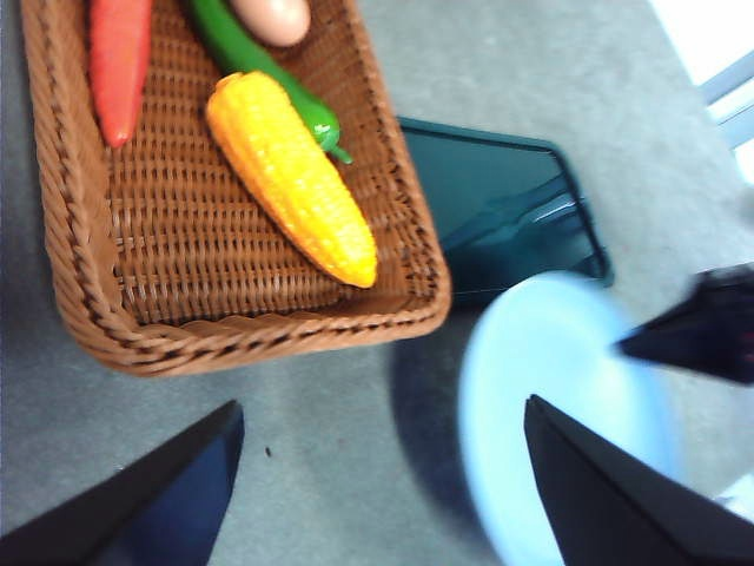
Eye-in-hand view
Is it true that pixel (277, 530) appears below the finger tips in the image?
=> Yes.
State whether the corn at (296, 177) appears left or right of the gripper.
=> Easy: left.
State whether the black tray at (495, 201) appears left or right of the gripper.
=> Easy: right.
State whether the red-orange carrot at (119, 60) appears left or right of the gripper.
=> Easy: left.
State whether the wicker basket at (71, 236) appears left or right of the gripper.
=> Easy: left.
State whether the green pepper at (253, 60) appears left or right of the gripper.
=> Easy: left.
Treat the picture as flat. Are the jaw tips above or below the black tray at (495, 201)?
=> The jaw tips appear below the black tray at (495, 201) in the picture.
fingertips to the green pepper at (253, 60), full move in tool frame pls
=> Go 8.3 cm left, 8.4 cm up and 25.6 cm forward.
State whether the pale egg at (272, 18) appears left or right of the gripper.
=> Easy: left.
